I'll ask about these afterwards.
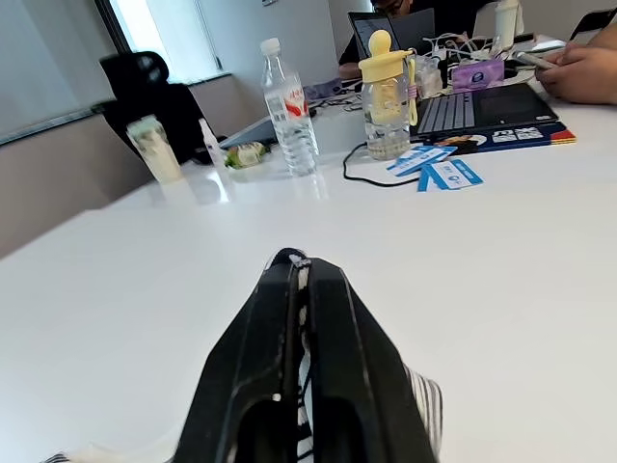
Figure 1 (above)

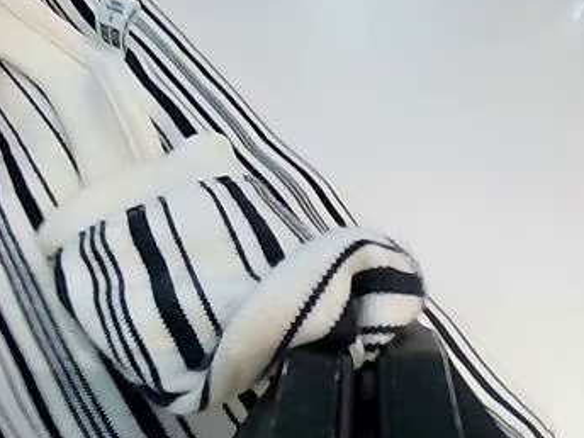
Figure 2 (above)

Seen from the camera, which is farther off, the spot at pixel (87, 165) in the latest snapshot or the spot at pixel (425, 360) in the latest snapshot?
the spot at pixel (87, 165) in the latest snapshot
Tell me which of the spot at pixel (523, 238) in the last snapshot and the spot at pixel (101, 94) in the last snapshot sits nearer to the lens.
the spot at pixel (101, 94) in the last snapshot
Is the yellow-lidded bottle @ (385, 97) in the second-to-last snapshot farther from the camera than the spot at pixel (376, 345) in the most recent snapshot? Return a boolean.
true
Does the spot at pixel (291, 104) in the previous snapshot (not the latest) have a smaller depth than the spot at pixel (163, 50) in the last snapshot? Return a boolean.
false
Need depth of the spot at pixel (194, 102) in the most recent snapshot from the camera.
approx. 23.6 cm
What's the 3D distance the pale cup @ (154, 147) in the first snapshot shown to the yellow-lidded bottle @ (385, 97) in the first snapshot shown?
approx. 61.3 cm
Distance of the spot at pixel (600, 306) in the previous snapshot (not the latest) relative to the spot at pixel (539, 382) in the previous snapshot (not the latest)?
approx. 8.9 cm
